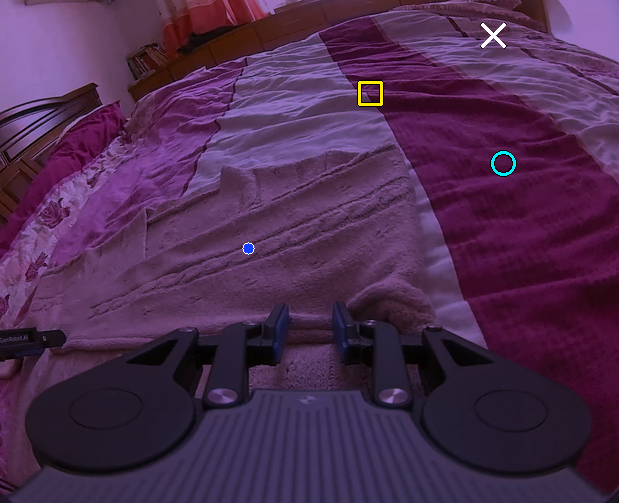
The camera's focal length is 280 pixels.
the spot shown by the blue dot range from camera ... 9 inches.
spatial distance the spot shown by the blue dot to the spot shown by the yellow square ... 12 inches.
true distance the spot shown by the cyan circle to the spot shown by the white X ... 28 inches.
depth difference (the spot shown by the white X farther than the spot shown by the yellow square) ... 6 inches.
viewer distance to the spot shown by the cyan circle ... 8 inches.
